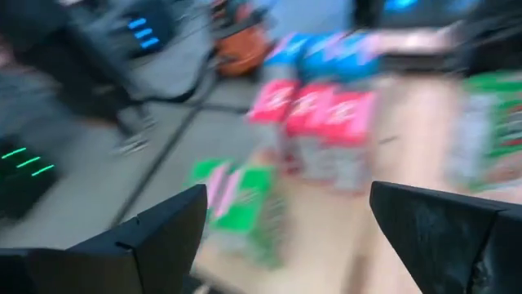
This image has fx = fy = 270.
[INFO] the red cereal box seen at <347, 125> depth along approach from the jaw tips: 6.9 inches
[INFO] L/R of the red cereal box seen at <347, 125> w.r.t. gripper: right
